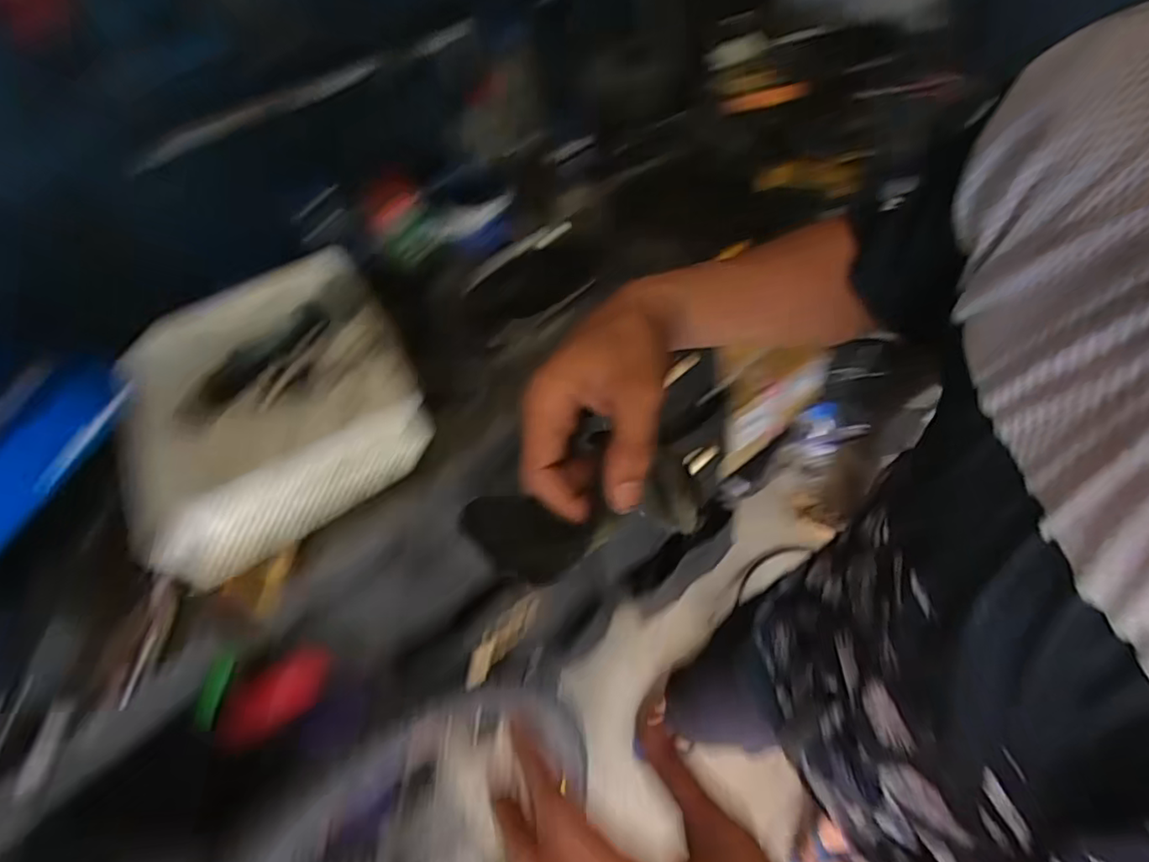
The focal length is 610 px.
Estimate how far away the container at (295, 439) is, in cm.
68.9
